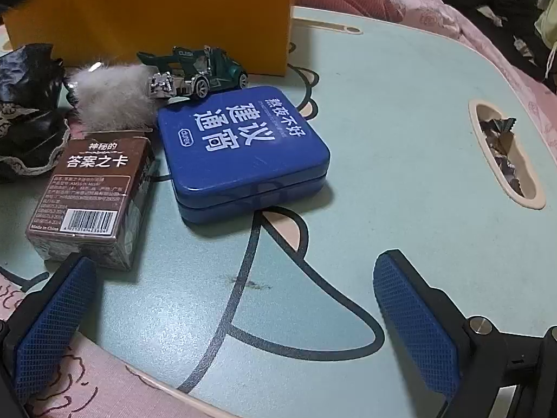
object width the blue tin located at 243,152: 6 centimeters
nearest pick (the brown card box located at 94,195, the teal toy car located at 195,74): The brown card box
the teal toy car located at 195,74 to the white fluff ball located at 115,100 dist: 4 centimeters
